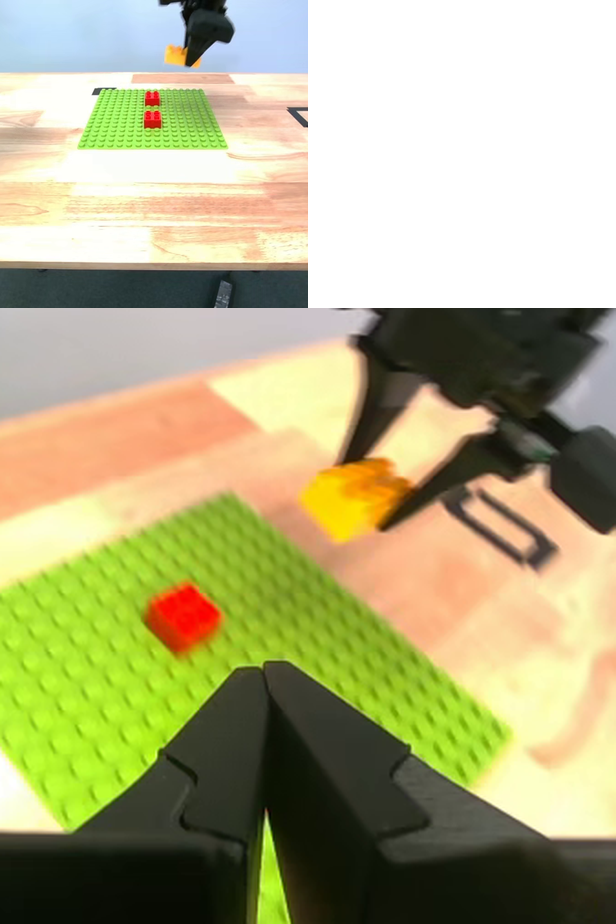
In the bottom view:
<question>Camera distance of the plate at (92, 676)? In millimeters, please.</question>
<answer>377 millimeters</answer>
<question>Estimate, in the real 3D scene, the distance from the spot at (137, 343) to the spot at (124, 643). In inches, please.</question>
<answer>40.6 inches</answer>
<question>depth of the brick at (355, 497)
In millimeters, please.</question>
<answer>351 millimeters</answer>
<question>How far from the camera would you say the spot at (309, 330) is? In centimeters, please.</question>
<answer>169.2 centimeters</answer>
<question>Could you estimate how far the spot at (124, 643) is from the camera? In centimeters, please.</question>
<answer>39.7 centimeters</answer>
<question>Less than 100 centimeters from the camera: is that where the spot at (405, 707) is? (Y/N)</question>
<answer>Y</answer>
